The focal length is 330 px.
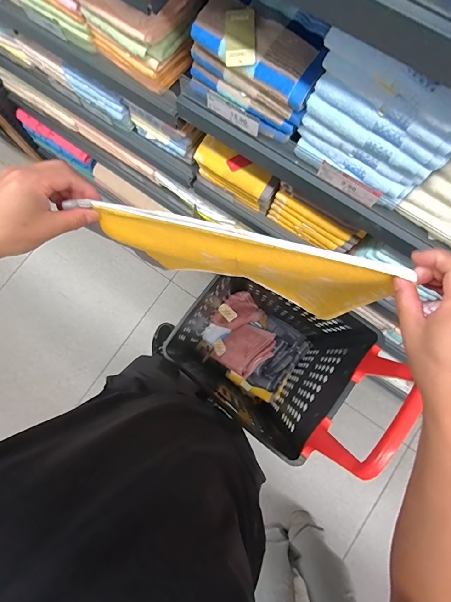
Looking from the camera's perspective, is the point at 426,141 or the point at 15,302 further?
the point at 15,302

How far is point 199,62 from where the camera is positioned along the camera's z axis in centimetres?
52.3

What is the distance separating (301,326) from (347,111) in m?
0.915

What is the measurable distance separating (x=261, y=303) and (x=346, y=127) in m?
0.940

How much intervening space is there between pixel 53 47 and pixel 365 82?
30.44 inches

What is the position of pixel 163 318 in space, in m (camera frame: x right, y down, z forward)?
(-0.291, 0.083, 1.575)

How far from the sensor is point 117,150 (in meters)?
1.171

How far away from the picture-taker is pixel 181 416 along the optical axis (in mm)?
428

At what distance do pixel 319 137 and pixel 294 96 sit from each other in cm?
7.0

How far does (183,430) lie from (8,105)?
5.694ft

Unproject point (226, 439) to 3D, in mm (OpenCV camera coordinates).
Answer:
(2, 205, 494)

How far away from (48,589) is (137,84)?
783 millimetres

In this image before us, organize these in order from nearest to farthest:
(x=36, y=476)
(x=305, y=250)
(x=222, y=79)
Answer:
(x=36, y=476) < (x=305, y=250) < (x=222, y=79)

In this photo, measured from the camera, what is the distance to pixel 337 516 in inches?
56.81

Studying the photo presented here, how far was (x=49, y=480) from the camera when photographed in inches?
10.24

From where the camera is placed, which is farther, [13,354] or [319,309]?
[13,354]

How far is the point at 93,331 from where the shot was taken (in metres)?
1.623

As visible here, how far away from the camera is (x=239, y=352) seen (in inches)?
49.02

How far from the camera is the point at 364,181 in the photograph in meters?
0.505

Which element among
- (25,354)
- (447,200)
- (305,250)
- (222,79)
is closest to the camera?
(305,250)

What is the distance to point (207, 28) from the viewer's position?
46.8 centimetres

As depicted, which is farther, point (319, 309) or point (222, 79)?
point (319, 309)

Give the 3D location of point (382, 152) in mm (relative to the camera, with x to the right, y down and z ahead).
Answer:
(208, -196, 442)
